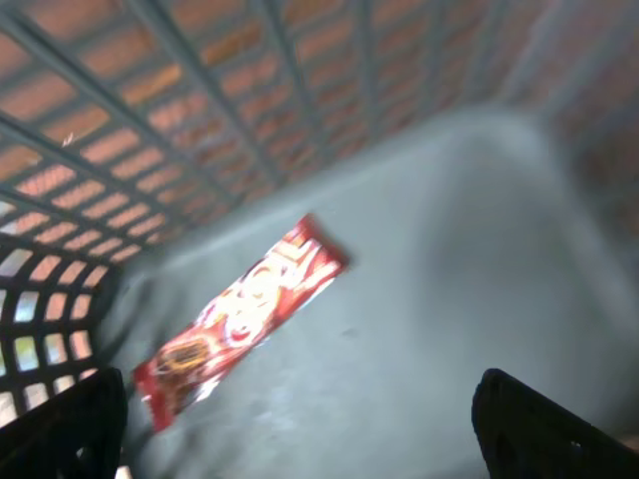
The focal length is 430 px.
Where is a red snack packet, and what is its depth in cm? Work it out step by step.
Location: (176, 378)
Edges: (146, 404), (327, 241)
Apparent size = sqrt((327 - 146)^2 + (404 - 241)^2) = 244 px
Physical size ≈ 16.8 cm
Depth = focal length * physical size / apparent size = 430 * 16.8 / 244 = 29.6 cm
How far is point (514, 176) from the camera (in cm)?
29.1
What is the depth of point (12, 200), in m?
0.205
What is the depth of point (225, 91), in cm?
19.2
